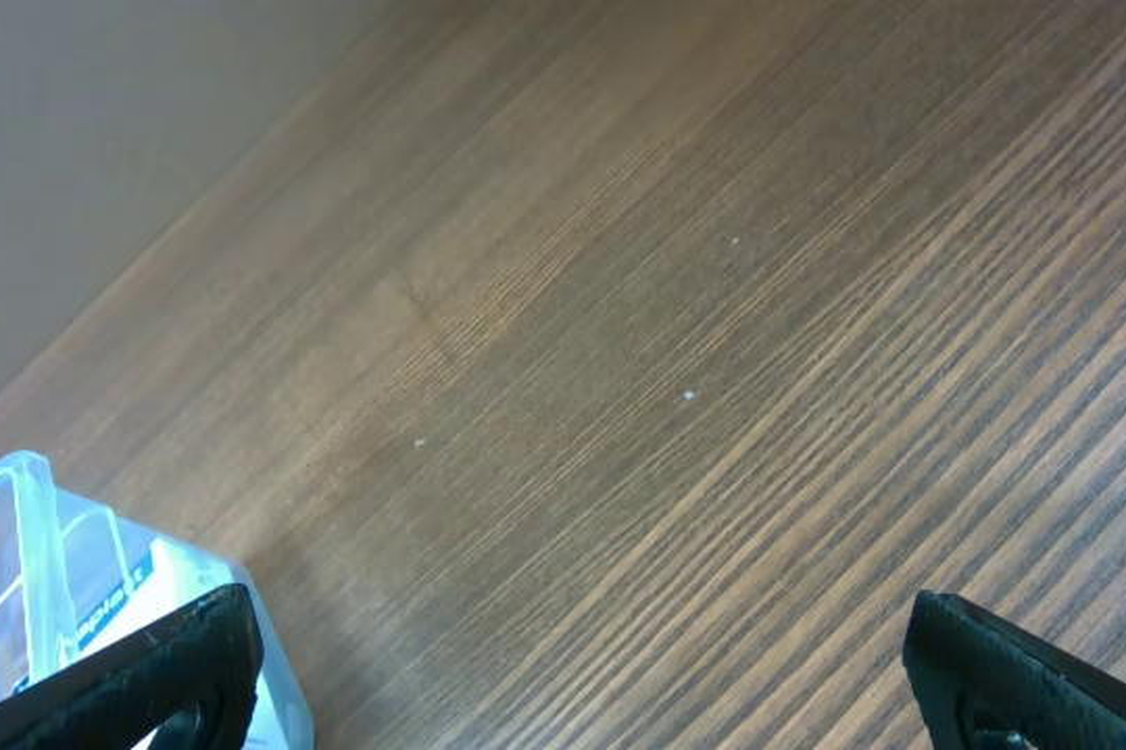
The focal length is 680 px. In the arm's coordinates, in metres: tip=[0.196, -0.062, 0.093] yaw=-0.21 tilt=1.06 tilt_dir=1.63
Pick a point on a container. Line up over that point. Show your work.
Container: pixel (61, 573)
Going straight down, the gripper lands at: (780, 705)
Error right in the image ≈ -0.183 m
Error up in the image ≈ 0.034 m
Image right, in the arm's axes = (cos(yaw), sin(yaw)) = (cos(-0.21), sin(-0.21)) = (0.978, -0.208)
Image up, in the arm's axes = (-sin(yaw), cos(yaw)) = (0.208, 0.978)
Move = error right * image right + error up * image up = -0.183 * (0.978, -0.208) + 0.034 * (0.208, 0.978) = (-0.172, 0.071) m
Target = tip + move = (0.196, -0.062) + (-0.172, 0.071) = (0.024, 0.009) m
Distance to move = sqrt((-0.172)^2 + 0.071^2) = 0.186 m
Lined up to begin with (within 0.02 m)? 0.186 >= 0.02, so no
